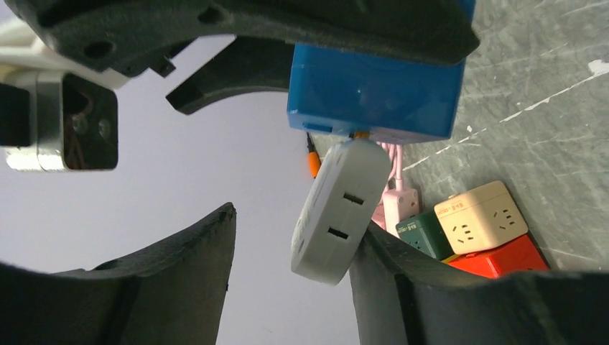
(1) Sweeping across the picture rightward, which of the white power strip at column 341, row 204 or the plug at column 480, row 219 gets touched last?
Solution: The plug.
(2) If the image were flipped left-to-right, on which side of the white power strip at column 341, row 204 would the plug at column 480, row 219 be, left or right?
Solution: Left.
